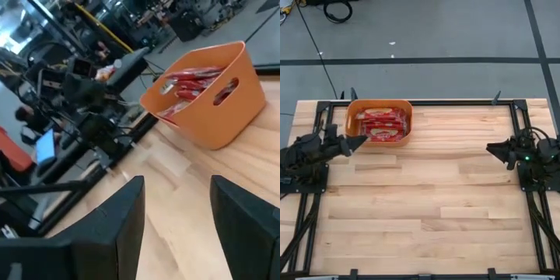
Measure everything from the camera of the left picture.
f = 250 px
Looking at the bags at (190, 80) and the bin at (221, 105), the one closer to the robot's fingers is the bin.
